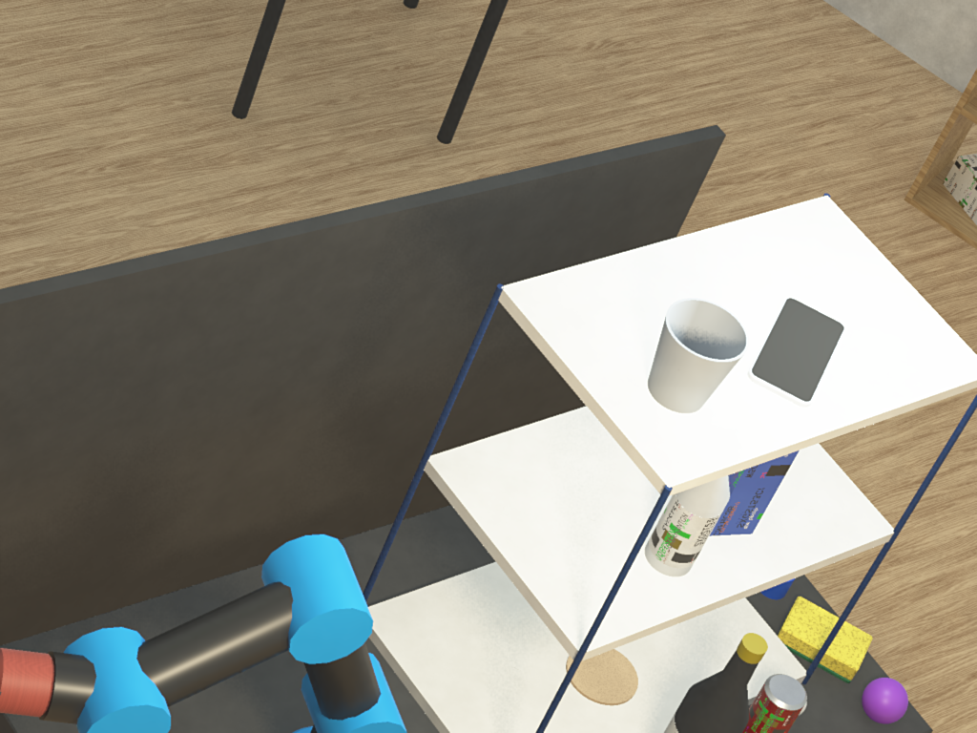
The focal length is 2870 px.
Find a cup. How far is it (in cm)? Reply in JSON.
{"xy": [695, 353], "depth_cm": 290.4}
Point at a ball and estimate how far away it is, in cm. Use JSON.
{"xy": [884, 701], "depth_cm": 350.6}
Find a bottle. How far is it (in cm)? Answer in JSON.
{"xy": [686, 527], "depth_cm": 314.1}
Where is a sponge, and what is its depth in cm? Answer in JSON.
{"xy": [813, 634], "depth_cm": 357.5}
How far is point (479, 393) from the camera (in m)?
3.76
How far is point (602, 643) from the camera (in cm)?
308.9
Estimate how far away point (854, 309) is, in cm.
318.9
